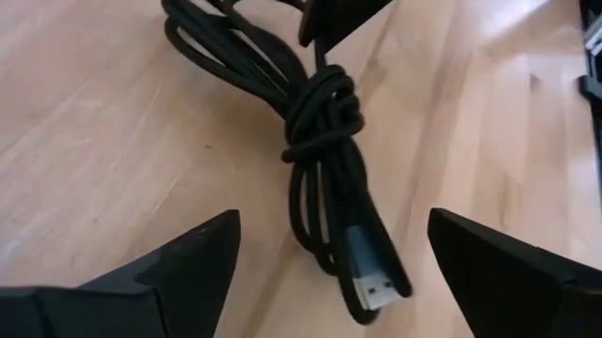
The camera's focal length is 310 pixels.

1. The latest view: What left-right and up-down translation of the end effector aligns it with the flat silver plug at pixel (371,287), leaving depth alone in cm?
right by 1.4 cm / down by 2.2 cm
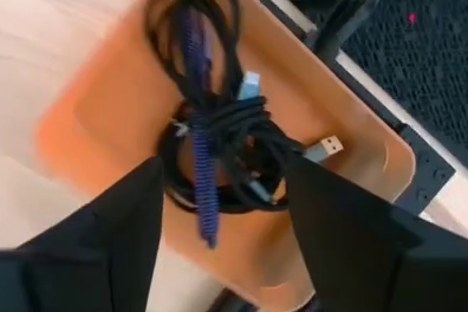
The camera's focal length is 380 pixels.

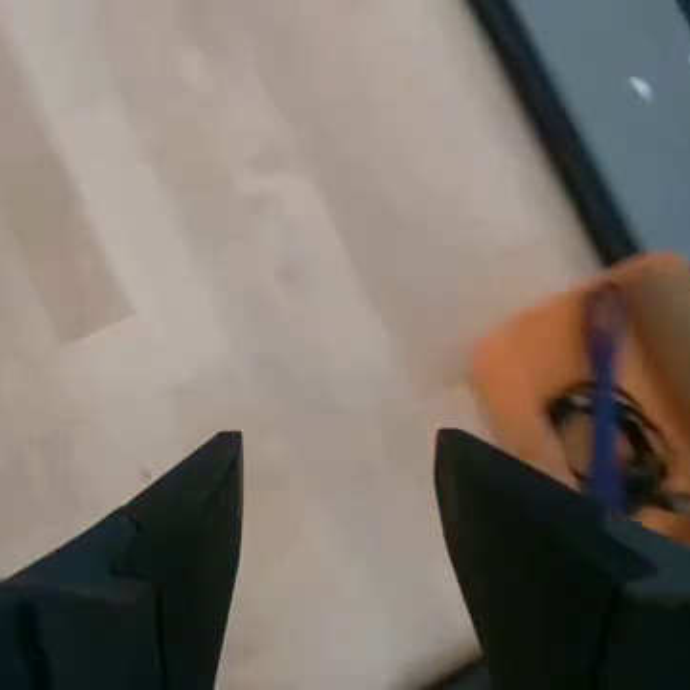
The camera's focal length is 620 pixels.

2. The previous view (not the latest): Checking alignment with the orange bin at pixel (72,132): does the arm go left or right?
left
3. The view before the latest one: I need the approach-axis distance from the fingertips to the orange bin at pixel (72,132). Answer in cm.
12.0 cm
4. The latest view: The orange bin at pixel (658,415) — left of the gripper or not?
no
